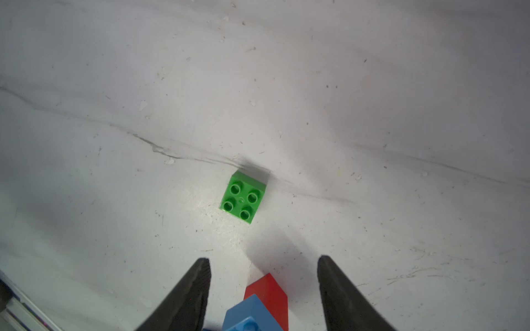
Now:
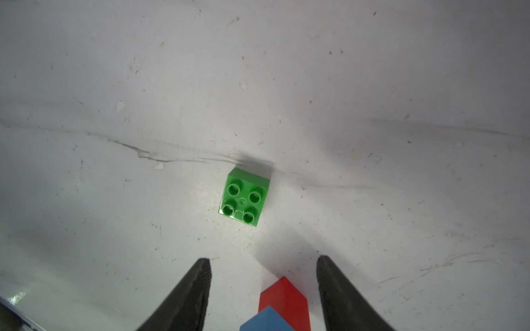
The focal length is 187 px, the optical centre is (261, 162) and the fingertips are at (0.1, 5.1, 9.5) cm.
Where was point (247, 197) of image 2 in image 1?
[245, 197]
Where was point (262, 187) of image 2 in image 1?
[259, 190]
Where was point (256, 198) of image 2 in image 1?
[253, 199]
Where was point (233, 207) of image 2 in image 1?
[232, 204]
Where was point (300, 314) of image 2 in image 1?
[280, 307]
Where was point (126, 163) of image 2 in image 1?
[140, 155]
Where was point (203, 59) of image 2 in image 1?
[221, 76]
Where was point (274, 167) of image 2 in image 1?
[271, 175]
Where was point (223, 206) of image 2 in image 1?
[224, 203]
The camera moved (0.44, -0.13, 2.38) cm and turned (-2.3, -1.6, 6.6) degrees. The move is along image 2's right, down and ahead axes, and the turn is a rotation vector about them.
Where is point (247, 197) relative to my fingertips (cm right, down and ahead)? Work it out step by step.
Match in image 1: (245, 197)
Lens distortion: small
With the camera's turn undone = (245, 197) rotated by (2.3, 1.6, -6.6) degrees = (254, 191)
Shift in x = 254 - 247 = 7 px, too small to triangulate
Estimated depth: about 13.9 cm
Right of the camera: about -1.1 cm
Down from the camera: about 2.4 cm
From the fingertips = (right, down, depth) - fingertips = (-1.1, 2.4, 13.9) - (0.1, 5.1, 9.5) = (-1.2, -2.7, 4.4) cm
Between the fingers? no
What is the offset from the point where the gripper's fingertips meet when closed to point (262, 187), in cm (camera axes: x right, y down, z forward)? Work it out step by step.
Match in image 1: (259, 190)
Lens distortion: small
With the camera's turn undone = (259, 190) rotated by (2.3, 1.6, -6.6) degrees = (267, 182)
Shift in x = 267 - 262 = 5 px, too small to triangulate
Estimated depth: about 13.7 cm
Right of the camera: about 0.0 cm
Down from the camera: about 1.7 cm
From the fingertips = (right, down, depth) - fingertips = (0.0, 1.7, 13.7) - (0.1, 5.1, 9.5) = (-0.1, -3.4, 4.2) cm
Between the fingers? no
